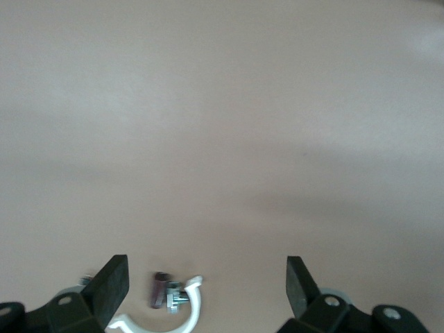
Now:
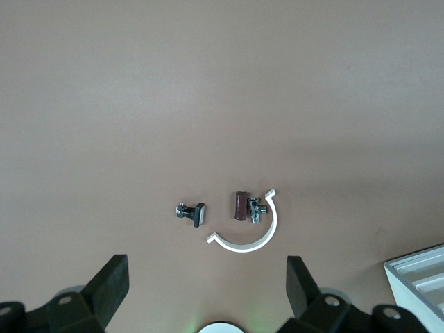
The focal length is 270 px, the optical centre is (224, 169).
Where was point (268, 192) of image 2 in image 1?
[194, 279]
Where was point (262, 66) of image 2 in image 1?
[208, 134]
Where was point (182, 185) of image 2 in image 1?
[93, 253]
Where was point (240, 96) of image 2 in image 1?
[177, 163]
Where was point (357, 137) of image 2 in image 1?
[305, 233]
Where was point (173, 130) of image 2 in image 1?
[91, 188]
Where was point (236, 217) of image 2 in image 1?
[151, 302]
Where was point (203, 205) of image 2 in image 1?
hidden
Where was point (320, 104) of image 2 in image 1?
[268, 190]
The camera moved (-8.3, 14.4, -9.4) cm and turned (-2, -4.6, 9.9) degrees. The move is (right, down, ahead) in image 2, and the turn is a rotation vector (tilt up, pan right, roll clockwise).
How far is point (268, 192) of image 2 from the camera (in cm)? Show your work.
Match in image 1: (194, 279)
Lens distortion: small
Corrected for the turn = (194, 279) rotated by (2, 4.6, -9.9) degrees = (234, 269)
Disparity in y = 269 - 192 = 77 px
Pixels from centre = 269 - 169 = 100 px
Depth = (focal length · move down - pixels from centre · move ahead) / disparity = (270 · 14.4 - 100 · (-9.4)) / 77 = (3888 - (-940)) / 77 = 4828 / 77 = 62.7 cm
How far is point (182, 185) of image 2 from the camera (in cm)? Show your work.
Match in image 1: (93, 253)
Lens distortion: small
Corrected for the turn = (93, 253) rotated by (2, 4.6, -9.9) degrees = (135, 259)
Disparity in y = 259 - 185 = 74 px
Pixels from centre = 259 - 169 = 90 px
Depth = (focal length · move down - pixels from centre · move ahead) / disparity = (270 · 14.4 - 90 · (-9.4)) / 74 = (3888 - (-846)) / 74 = 4734 / 74 = 64.0 cm
